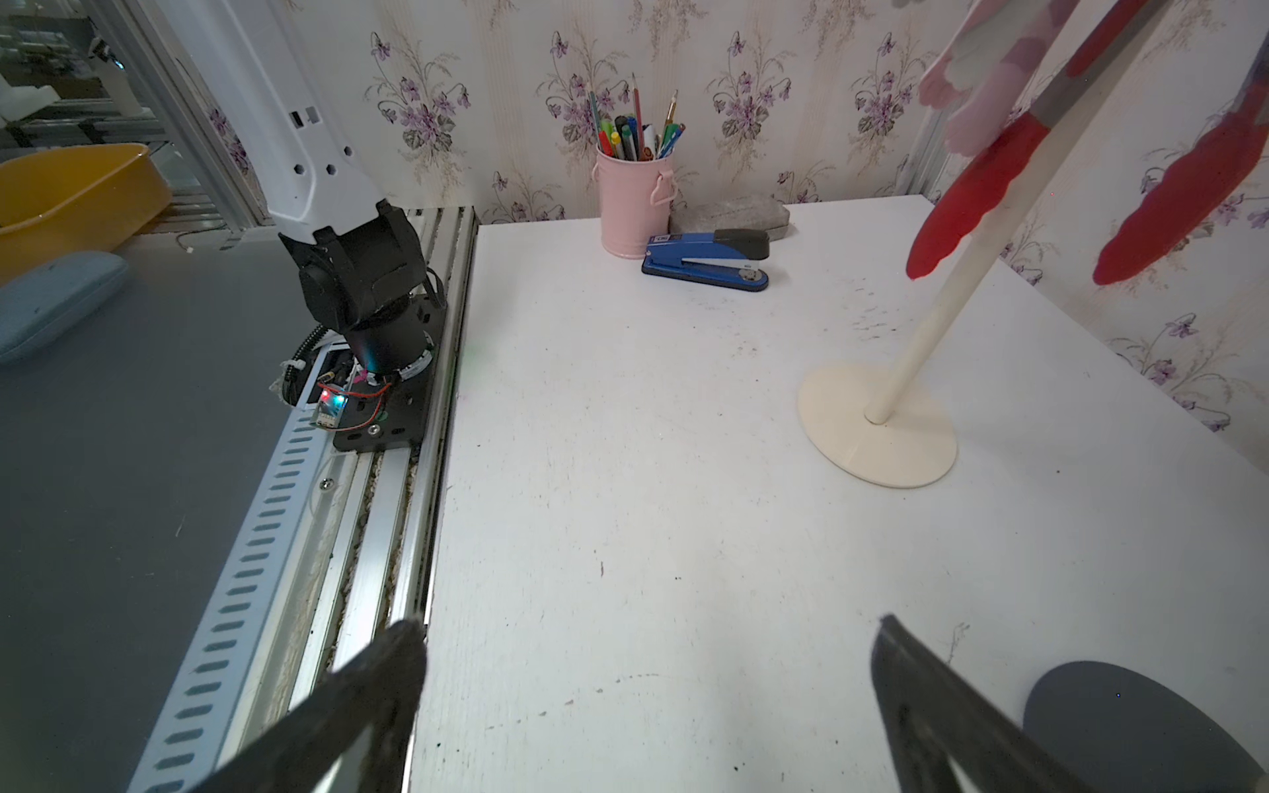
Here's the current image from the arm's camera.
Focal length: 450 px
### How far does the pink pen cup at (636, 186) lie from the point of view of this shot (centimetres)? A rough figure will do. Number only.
52

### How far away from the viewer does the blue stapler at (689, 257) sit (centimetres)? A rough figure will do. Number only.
54

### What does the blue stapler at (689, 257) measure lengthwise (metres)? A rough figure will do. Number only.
0.13

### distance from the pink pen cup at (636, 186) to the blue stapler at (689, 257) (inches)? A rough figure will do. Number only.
4

